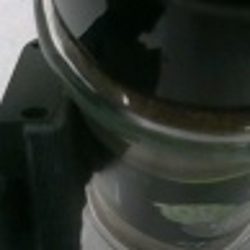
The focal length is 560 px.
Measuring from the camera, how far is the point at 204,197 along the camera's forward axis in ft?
0.232

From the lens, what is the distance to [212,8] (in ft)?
0.112

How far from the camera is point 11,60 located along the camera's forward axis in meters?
0.153

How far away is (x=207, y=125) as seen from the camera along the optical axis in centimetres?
5.0

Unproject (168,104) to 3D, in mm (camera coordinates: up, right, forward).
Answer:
(2, 4, 50)

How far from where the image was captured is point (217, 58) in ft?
0.135

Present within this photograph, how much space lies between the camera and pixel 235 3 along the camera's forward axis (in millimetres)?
33

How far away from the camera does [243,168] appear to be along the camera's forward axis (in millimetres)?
60

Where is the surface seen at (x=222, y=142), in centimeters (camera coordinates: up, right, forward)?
(-0.2, 0.9, 5.2)

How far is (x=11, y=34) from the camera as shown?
157 mm
